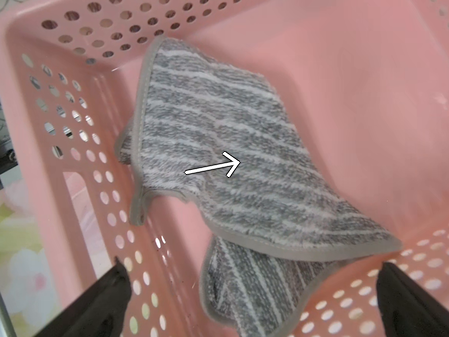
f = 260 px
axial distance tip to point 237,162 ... 80 mm
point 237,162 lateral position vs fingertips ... left by 11 mm
